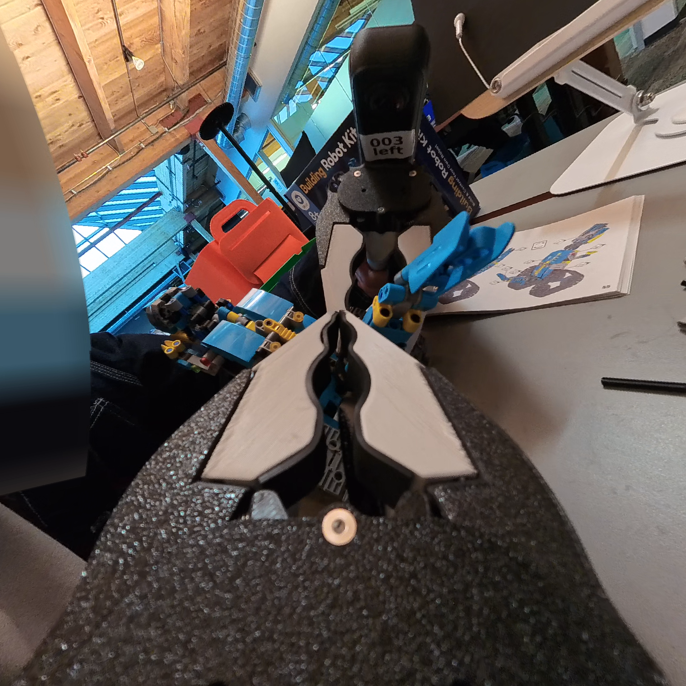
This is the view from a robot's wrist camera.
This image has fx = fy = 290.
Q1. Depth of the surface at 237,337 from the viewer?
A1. 21.3 cm

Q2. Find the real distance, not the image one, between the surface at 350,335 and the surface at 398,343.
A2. 4.7 cm

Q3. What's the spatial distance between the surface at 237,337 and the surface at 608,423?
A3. 22.8 cm

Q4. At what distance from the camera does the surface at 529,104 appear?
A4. 147.7 cm

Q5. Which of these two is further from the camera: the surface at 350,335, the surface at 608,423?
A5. The surface at 608,423

